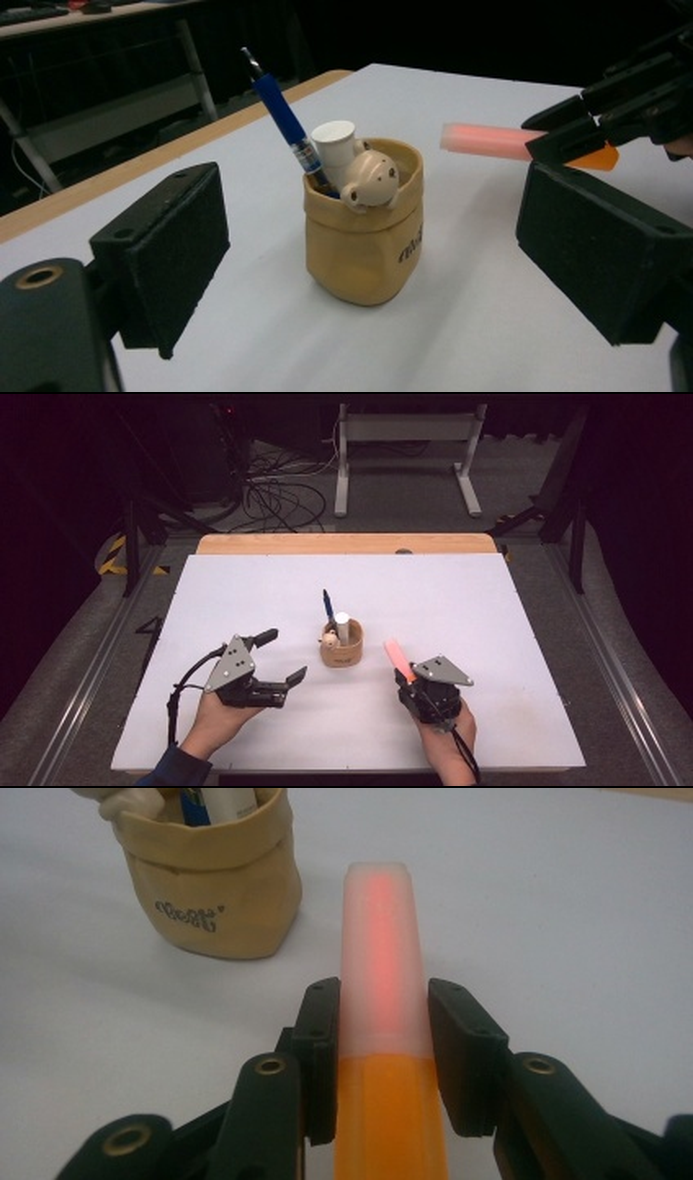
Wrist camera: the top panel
Q1. What's the camera's distance to the tan pouch @ x=368, y=245?
A1. 196 mm

Q2. How far back from the lens is the point at x=452, y=300?
A2. 221 mm

Q3. Is the point at x=72, y=55 nearer than 700 mm to the camera or not?
A3. no

Q4. Work out how far the point at x=134, y=163 is from the camera's viewpoint.
A4. 460 mm

Q5. What's the depth of the point at x=278, y=59 in this frame?
A5. 2587 mm

Q6. Which is farther away in this picture, the point at x=532, y=363 or the point at x=299, y=266?
A6. the point at x=299, y=266

Q7. Compute the norm of the vector from the point at x=72, y=55 to the tan pouch @ x=368, y=245.
A7. 2036 mm

